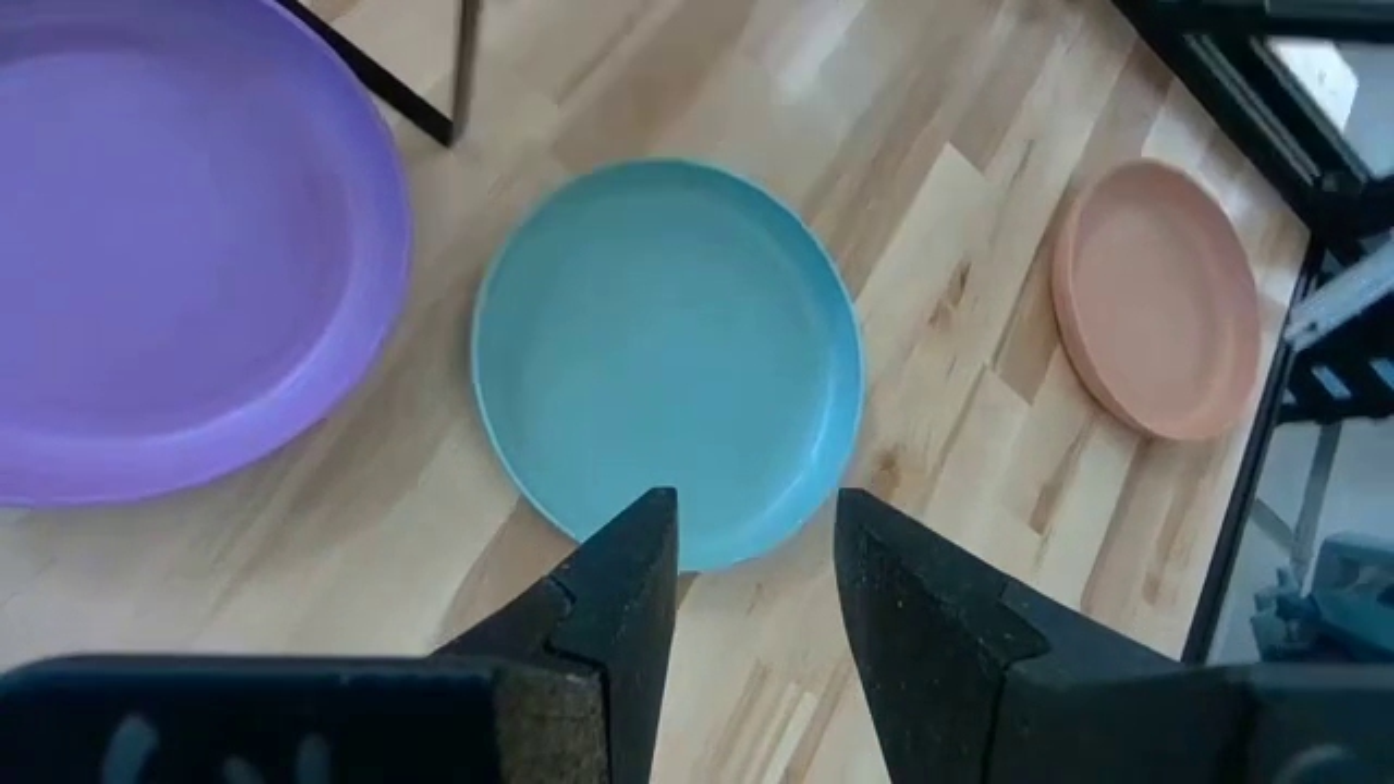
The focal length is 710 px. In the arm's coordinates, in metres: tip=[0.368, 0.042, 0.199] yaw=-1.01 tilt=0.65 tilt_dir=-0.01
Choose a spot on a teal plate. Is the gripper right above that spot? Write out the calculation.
Teal plate: at (663, 347)
Spot straight below the gripper: (538, 528)
Gap right in the picture ≈ 0.054 m
Gap up in the picture ≈ 0.084 m
Picture right, in the arm's axes = (cos(yaw), sin(yaw)) = (cos(-1.01), sin(-1.01)) = (0.532, -0.847)
Picture up, in the arm's axes = (-sin(yaw), cos(yaw)) = (0.847, 0.532)
Move = gap right × picture right + gap up × picture up = 0.054 × (0.532, -0.847) + 0.084 × (0.847, 0.532) = (0.100, -0.001) m
Target = tip + move = (0.368, 0.042) + (0.100, -0.001) = (0.468, 0.041) m
Distance to move = √(0.100² + (-0.001)²) = 0.100 m
Lined up (within 0.02 m)? 0.100 ≥ 0.02, so no
